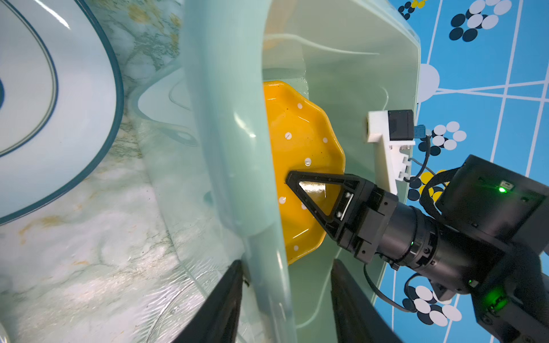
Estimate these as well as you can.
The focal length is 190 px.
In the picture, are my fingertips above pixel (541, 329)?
yes
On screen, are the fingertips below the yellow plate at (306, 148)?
yes
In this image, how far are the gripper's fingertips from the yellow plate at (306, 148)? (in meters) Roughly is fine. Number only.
0.14
